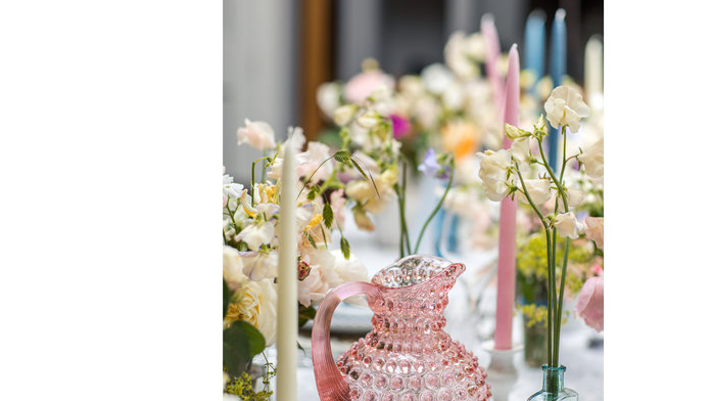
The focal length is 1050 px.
From the camera's viewpoint, is the pink taper candle at (508,220) closer in than the cream taper candle at (286,332)? Return a boolean.
False

What's the distance to the surface at (429,398) from the camera position?
94.0 cm

Distance of the blue taper candle at (556,78) from the lens?
143.5 cm

